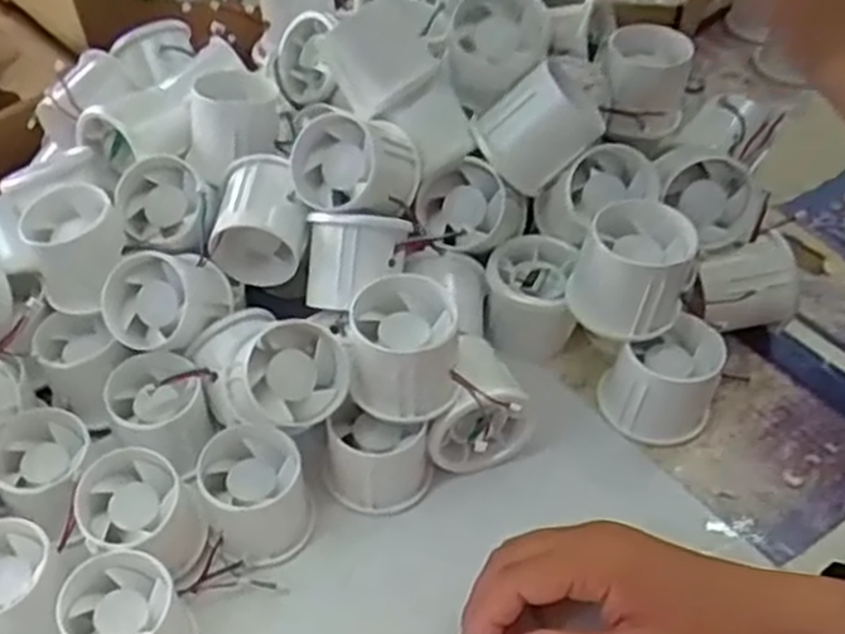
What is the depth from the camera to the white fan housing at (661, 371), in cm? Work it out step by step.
Opposite edges: (682, 312), (682, 443)
Physical size across the line of sight: about 7.0 cm
Size in the image = 443 - 312 = 131 px
Focal length: about 920 px
Distance from the camera = focal length * physical size / size in the image = 920 * 7.0 / 131 = 49.2 cm
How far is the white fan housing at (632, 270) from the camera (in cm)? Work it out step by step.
Opposite edges: (661, 202), (606, 338)
Physical size across the line of sight: about 7.5 cm
Size in the image = sqrt((661 - 606)^2 + (338 - 202)^2) = 147 px
Distance from the camera = focal length * physical size / size in the image = 920 * 7.5 / 147 = 46.9 cm
